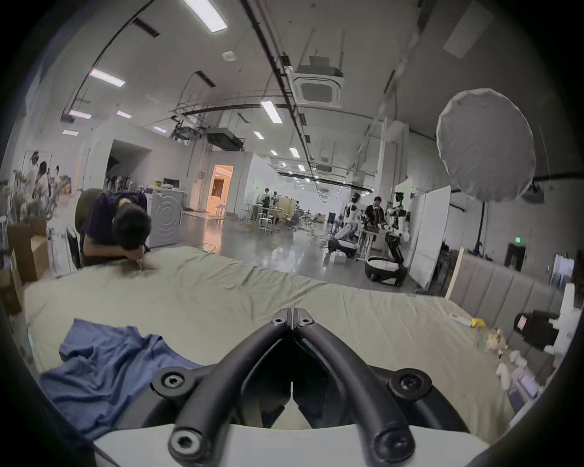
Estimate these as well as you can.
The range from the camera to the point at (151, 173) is 4.98m.
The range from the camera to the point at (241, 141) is 6.72m.
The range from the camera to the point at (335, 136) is 6.64m.
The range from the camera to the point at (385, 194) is 5.33m.
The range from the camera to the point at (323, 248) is 4.61m.
